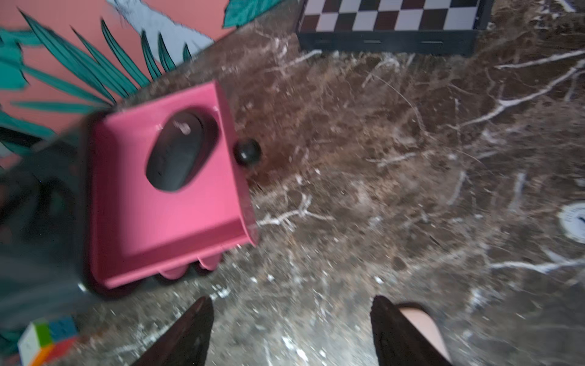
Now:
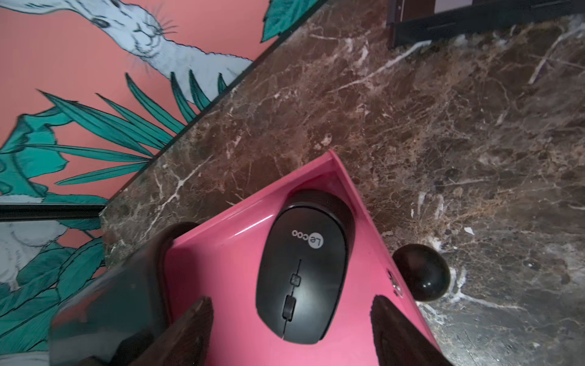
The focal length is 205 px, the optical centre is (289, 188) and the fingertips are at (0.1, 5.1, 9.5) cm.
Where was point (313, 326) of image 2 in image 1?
[173, 179]
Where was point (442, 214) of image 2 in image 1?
[306, 160]
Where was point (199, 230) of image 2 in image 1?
[125, 115]
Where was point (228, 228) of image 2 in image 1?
[141, 124]
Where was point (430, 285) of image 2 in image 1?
[248, 156]
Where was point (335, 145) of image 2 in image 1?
[254, 110]
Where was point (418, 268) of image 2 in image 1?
[242, 145]
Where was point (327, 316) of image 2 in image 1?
[183, 174]
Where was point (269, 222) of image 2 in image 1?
[166, 121]
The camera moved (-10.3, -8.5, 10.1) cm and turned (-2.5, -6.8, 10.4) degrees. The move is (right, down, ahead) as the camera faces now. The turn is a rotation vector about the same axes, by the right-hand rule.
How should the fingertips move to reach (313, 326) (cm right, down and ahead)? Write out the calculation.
In image 1: (173, 179)
Lens distortion: small, but non-square pixels can throw off triangulation
Depth ≈ 12.0 cm
Right of the camera ≈ 1.4 cm
Down from the camera ≈ 7.6 cm
Offset = (right, down, depth) - fingertips = (1.4, 7.6, 12.0) - (0.1, 5.1, 9.5) = (1.3, 2.5, 2.5) cm
Would closing now pinch that exact spot? no
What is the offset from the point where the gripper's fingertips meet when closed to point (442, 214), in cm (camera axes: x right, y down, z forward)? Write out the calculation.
In image 1: (306, 160)
Lens distortion: small
Corrected for the turn = (306, 160) rotated by (2.5, 6.8, -10.4) degrees = (325, 145)
Parallax in x = 325 - 442 = -117 px
Pixels from centre = 325 - 289 = 36 px
Depth = (focal length × move right - pixels from centre × move ahead) / parallax = (205 × (-10.3) - 36 × 10.1) / (-117) = (-2111.5 - 363.6) / (-117) = -2475.1 / (-117) = 21.2 cm
Right of the camera ≈ 15.9 cm
Down from the camera ≈ 2.5 cm
Offset = (right, down, depth) - fingertips = (15.9, 2.5, 21.2) - (0.1, 5.1, 9.5) = (15.8, -2.6, 11.7) cm
Would closing now pinch that exact spot? no
